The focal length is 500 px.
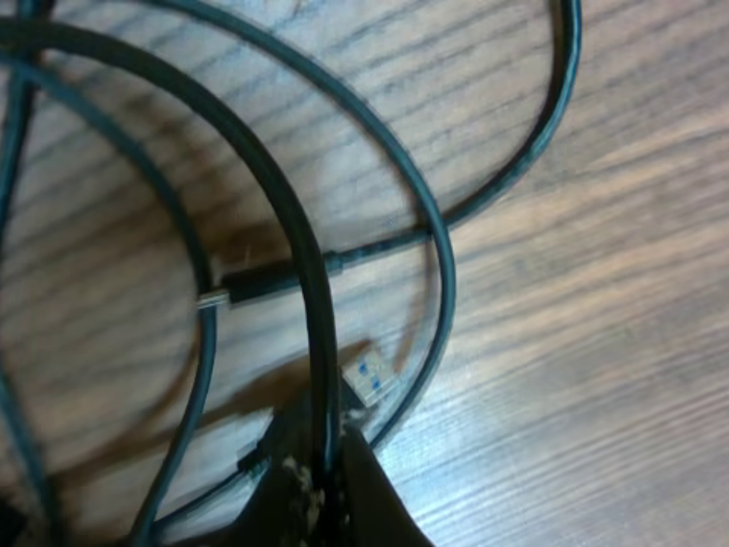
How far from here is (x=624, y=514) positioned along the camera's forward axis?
186 millimetres

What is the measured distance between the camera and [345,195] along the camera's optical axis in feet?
0.432

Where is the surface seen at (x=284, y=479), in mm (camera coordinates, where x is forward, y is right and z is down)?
(69, -11, 29)

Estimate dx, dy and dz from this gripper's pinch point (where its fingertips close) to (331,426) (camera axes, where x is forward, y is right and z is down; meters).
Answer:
(-0.010, 0.001, -0.008)

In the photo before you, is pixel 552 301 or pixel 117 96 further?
pixel 552 301

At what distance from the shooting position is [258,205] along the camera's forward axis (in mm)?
126

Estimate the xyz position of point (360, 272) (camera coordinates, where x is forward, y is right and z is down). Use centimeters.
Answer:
(13.8, -0.1, 0.0)

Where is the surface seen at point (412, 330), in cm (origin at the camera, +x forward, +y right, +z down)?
(14.6, 1.4, 1.7)

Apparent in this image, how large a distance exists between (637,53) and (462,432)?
122mm

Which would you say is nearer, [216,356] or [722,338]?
[216,356]

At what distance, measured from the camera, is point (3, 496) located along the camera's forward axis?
0.424 feet

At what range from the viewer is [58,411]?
0.417ft

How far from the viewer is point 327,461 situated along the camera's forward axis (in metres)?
0.078

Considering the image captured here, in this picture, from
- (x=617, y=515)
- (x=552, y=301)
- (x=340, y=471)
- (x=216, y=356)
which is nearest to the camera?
(x=340, y=471)

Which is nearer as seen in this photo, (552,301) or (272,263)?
(272,263)

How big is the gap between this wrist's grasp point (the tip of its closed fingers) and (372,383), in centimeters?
5.2

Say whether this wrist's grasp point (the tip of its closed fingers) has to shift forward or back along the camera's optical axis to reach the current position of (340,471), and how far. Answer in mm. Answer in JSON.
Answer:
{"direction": "back", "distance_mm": 21}

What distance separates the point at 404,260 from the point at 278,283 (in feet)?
0.119

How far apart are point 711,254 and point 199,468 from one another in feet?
0.571

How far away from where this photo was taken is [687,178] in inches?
6.13

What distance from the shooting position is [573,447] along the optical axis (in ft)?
0.565

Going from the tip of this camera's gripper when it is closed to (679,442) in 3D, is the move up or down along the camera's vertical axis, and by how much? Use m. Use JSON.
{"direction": "down", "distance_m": 0.027}

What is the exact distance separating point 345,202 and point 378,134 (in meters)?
0.020

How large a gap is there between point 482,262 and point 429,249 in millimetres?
17

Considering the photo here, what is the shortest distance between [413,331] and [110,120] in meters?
0.098

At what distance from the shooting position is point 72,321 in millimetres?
122

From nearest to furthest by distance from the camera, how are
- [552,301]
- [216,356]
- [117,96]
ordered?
[117,96] → [216,356] → [552,301]
